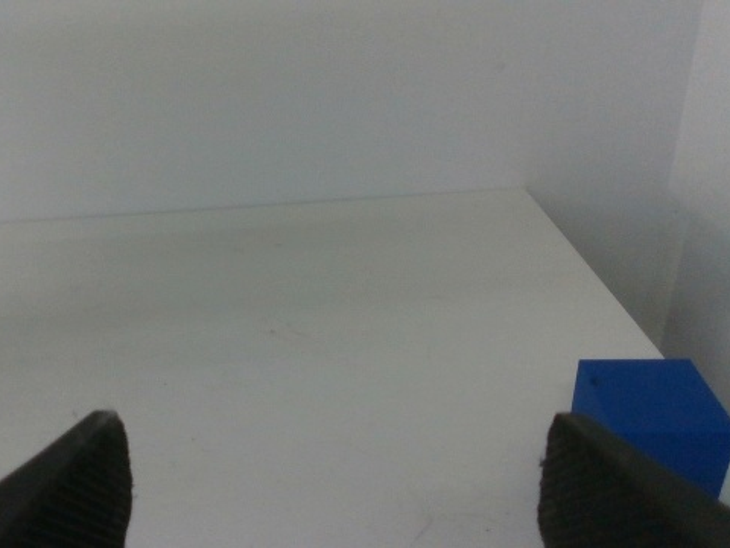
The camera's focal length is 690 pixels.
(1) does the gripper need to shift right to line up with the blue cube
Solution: yes
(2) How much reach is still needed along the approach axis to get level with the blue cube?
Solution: ~145 millimeters
